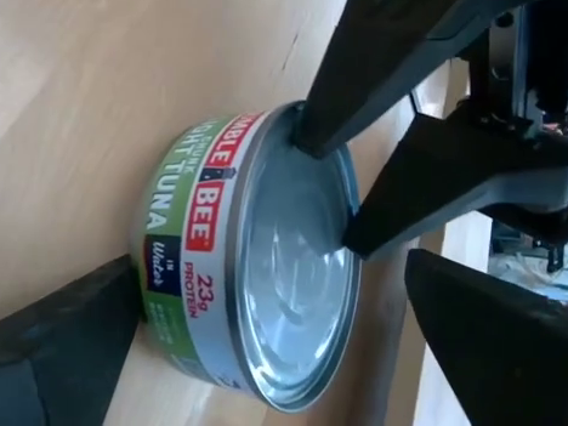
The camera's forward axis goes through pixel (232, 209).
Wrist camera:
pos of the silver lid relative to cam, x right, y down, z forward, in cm (1.8, 1.6, 10.6)
